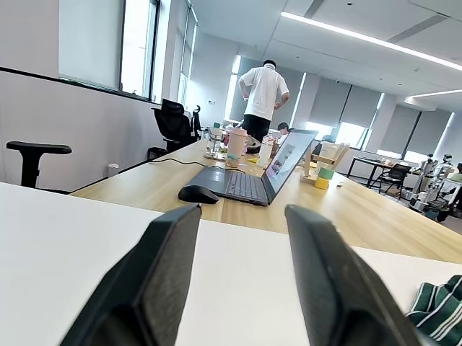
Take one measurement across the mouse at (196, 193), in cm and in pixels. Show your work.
Actual size ≈ 8.2 cm
Edges: (179, 192), (216, 195)
Apparent size = sqrt((216 - 179)^2 + (195 - 192)^2) = 37 px
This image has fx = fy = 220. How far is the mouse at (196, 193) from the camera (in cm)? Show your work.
Depth = focal length * actual size / apparent size = 220 * 8.2 / 37 = 48.8 cm
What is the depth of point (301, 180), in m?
0.95
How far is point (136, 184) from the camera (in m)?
0.51
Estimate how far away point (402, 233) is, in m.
0.58
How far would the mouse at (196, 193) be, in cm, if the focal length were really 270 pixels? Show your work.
Depth = focal length * actual size / apparent size = 270 * 8.2 / 37 = 59.8 cm
